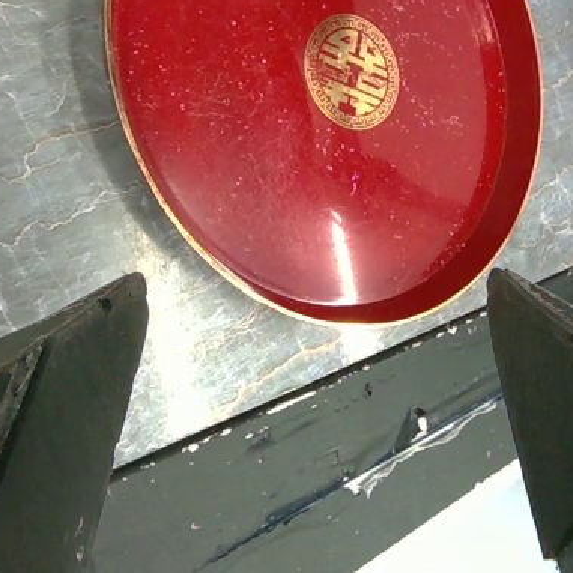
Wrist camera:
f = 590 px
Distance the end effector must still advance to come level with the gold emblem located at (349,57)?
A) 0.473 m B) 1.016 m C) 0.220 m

C) 0.220 m

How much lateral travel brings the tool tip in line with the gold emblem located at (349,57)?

0.019 m to the right.

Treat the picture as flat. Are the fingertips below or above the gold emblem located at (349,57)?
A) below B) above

A) below

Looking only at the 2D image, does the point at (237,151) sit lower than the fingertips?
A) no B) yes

A) no

